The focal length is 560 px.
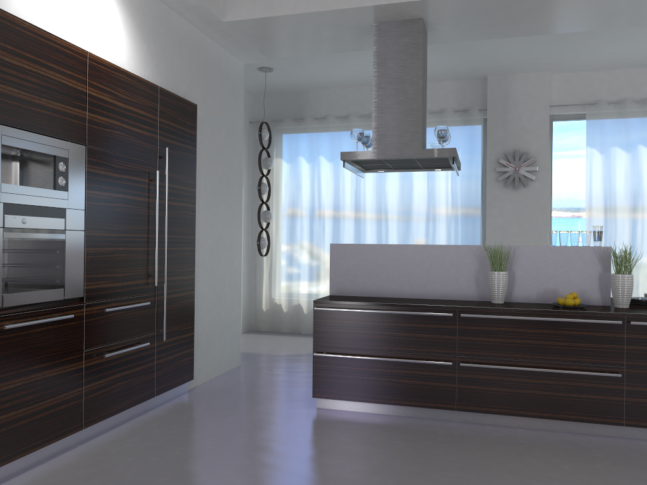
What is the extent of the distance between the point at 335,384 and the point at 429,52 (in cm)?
403

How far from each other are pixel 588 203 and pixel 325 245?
136 inches

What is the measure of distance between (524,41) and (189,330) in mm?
4587

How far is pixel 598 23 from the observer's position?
188 inches

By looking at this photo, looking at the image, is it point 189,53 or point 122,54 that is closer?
point 122,54

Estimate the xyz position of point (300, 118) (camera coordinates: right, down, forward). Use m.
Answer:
(-0.33, -1.79, 8.07)

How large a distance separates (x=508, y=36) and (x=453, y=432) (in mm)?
3501

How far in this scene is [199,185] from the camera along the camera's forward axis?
16.6ft

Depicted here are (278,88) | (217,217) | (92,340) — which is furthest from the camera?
(278,88)

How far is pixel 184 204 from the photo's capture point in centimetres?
470

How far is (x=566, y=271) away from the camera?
4306mm

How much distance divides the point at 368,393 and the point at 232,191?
8.42ft

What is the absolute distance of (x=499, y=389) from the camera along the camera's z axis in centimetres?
399

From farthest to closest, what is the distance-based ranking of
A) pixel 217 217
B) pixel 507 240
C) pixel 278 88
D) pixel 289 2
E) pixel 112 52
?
pixel 278 88, pixel 507 240, pixel 217 217, pixel 289 2, pixel 112 52

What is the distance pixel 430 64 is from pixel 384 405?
433 centimetres

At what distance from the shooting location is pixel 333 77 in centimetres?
740

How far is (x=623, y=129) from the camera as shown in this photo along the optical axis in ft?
22.5

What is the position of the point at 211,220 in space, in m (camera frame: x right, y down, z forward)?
(-1.06, -0.21, 5.29)

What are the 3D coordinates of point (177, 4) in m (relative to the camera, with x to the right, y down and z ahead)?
(-1.17, -1.91, 4.48)

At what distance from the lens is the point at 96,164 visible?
3.64 metres

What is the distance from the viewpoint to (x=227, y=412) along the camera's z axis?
4.27 meters

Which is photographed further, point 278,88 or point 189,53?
point 278,88

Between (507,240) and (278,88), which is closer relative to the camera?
(507,240)
